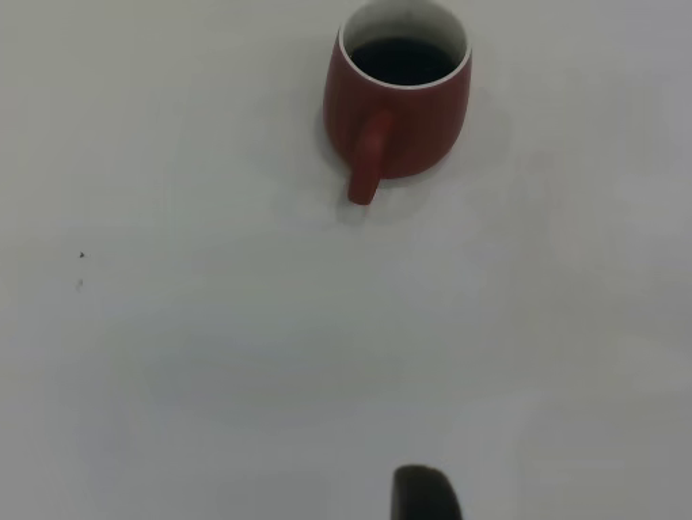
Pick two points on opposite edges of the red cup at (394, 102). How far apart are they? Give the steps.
Actual span ≈ 9.4 cm
Edge pixels: (323, 102), (467, 102)
Span in the image = 467 − 323 = 144 px
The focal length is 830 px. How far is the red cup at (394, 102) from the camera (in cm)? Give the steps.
Distance = focal length × actual span ÷ span in the image = 830 × 9.4 ÷ 144 = 54.2 cm
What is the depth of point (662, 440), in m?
0.48
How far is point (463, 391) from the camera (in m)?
0.50
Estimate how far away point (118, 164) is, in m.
0.58
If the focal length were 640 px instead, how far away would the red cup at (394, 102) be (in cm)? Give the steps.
Distance = focal length × actual span ÷ span in the image = 640 × 9.4 ÷ 144 = 41.8 cm
